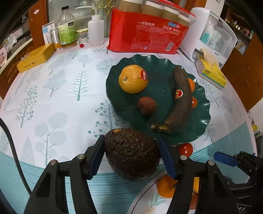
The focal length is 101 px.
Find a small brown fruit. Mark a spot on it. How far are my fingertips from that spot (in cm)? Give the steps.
Where the fingertips would meet: at (130, 137), depth ≈ 13.1 cm
Small brown fruit: at (146, 106), depth ≈ 15.7 cm
Ahead = object depth - fingertip depth = 15.7 - 13.1 = 2.6 cm
Right of the fingertips ≈ 2.5 cm
Down from the fingertips ≈ -4.3 cm
Total distance = √(ahead² + right² + down²) = √(2.6² + 2.5² + (-4.3)²) = 5.6 cm
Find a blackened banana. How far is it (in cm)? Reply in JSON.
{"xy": [182, 98], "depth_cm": 15.8}
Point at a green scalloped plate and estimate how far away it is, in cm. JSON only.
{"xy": [164, 66], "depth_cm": 25.8}
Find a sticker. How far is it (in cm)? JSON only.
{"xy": [144, 75], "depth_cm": 16.5}
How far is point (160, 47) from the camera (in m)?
0.301
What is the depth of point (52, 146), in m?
0.127
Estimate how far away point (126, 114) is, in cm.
15.6
